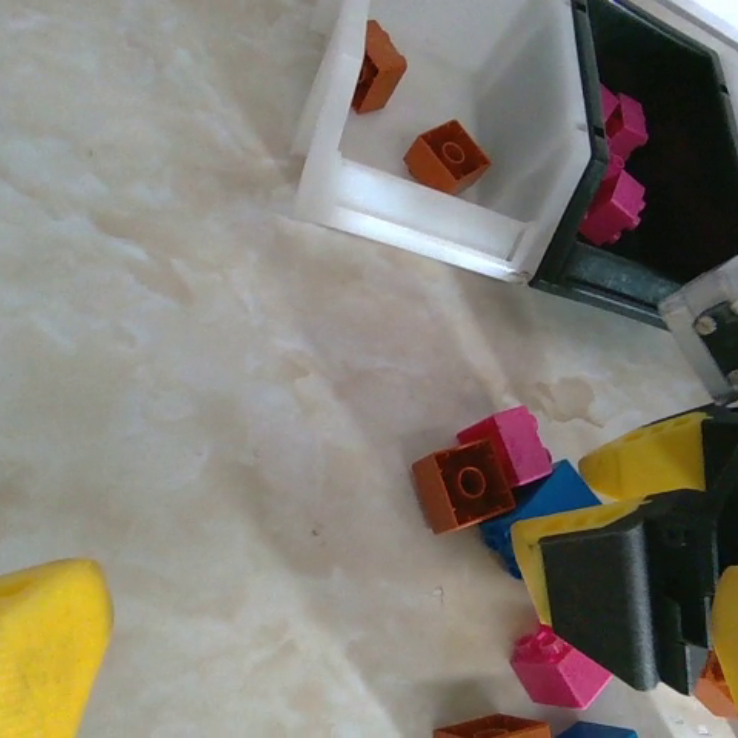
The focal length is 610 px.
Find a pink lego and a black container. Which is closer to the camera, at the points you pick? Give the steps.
Pink lego: pixel (558, 677), depth: about 23.0 cm
Black container: pixel (701, 216), depth: about 35.1 cm
Depths: 23.0 < 35.1
Closer to the camera: pink lego
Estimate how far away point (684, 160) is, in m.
0.372
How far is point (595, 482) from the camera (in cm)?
28.7
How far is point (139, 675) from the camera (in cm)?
19.3
